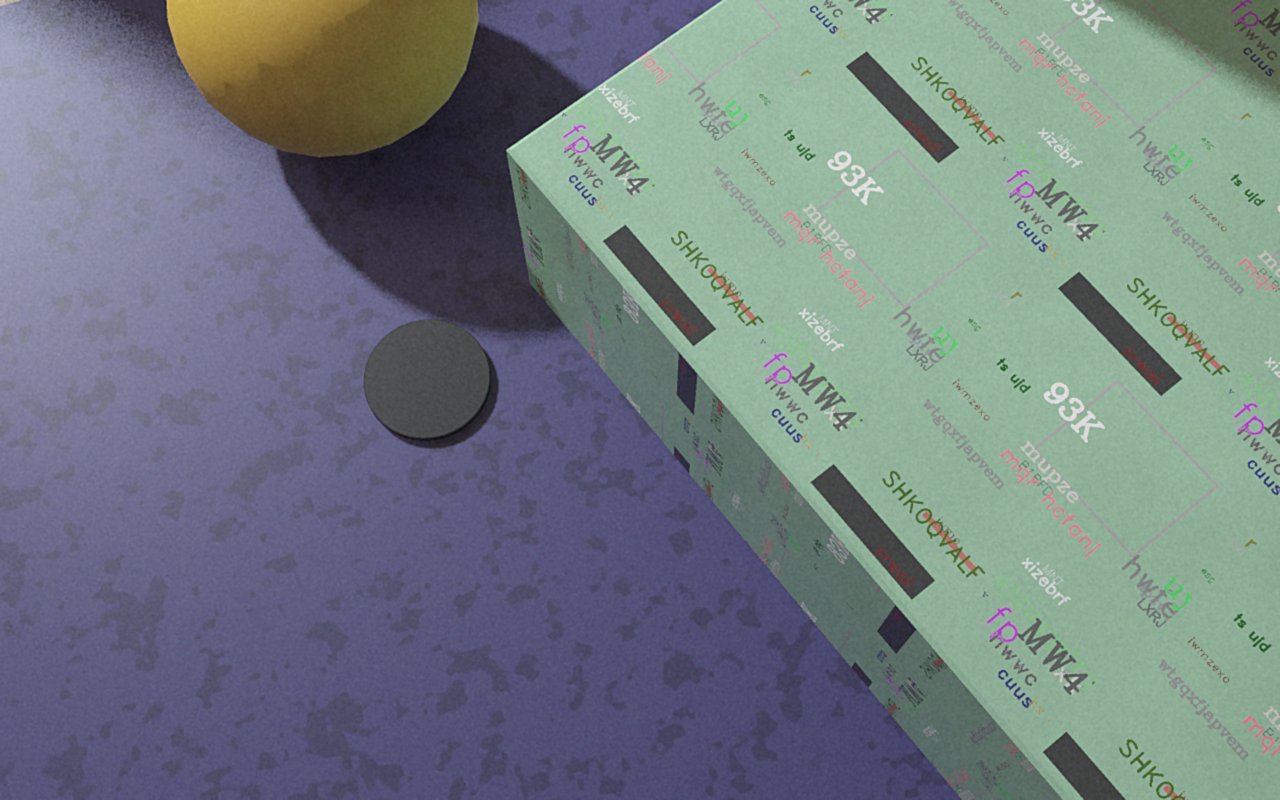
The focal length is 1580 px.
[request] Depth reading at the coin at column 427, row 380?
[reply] 31.3 cm
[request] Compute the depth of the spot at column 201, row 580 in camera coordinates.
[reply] 30.2 cm
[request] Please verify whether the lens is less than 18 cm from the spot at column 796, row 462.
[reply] Nope
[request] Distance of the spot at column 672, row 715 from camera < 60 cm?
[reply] Yep
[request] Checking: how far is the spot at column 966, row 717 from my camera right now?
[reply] 24.9 cm
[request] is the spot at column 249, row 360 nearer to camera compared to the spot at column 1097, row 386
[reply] Nope
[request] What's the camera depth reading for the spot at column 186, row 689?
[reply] 29.5 cm
